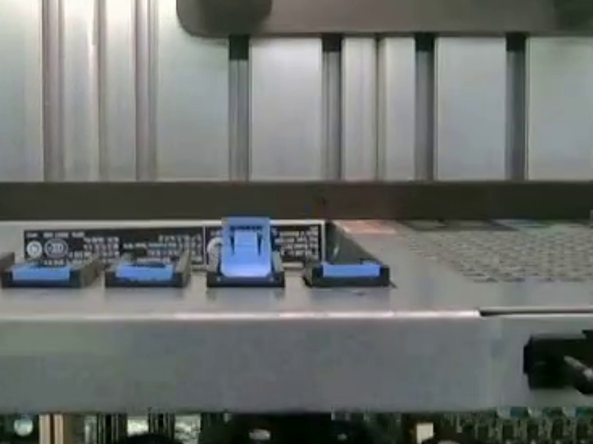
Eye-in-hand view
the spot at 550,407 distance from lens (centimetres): 11.1
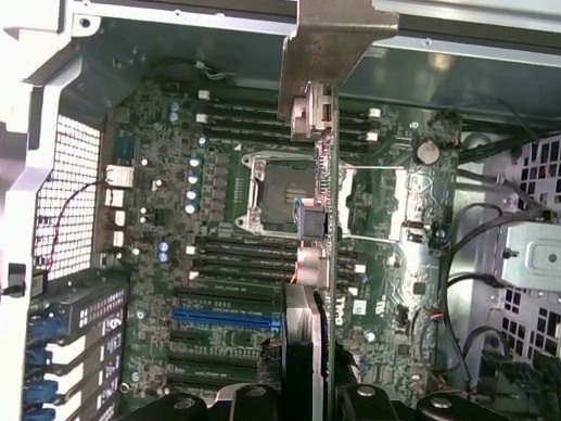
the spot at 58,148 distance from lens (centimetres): 28.2
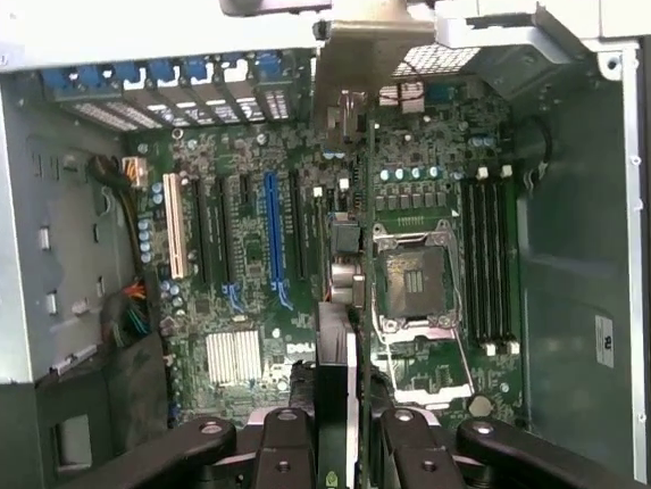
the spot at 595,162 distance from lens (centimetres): 26.5
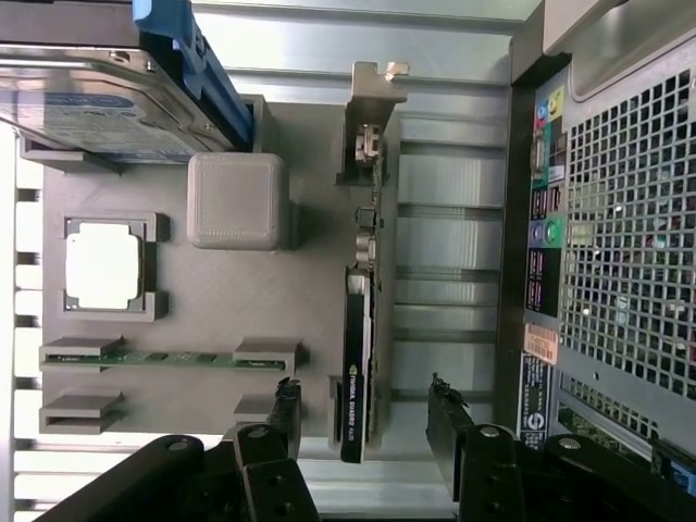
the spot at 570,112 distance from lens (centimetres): 21.7
